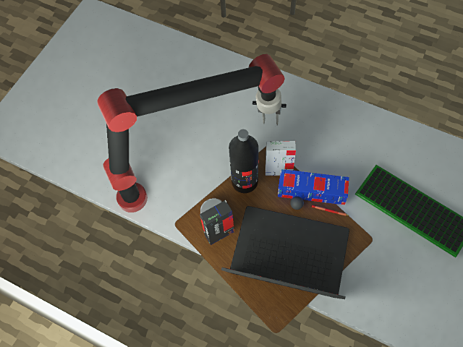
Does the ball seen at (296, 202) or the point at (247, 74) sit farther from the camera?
The ball seen at (296, 202) is the more distant one.

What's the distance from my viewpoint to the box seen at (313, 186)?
It's about 1.73 metres away.

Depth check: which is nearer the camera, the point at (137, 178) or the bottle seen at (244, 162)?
Looks like the bottle seen at (244, 162).

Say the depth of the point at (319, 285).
Approximately 1.64 metres.

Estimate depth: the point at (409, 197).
1.75 metres, roughly.

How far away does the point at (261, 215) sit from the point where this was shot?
It's about 1.75 metres away.

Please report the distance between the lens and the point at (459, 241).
Estimated at 1.69 metres.

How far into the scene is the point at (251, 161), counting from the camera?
1.61 metres from the camera.

